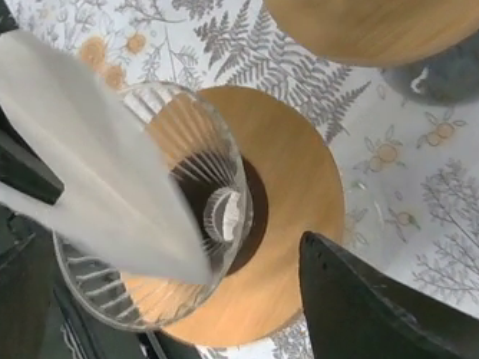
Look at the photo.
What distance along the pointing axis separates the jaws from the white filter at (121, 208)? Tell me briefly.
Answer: 32mm.
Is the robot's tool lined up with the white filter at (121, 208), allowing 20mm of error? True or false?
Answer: False
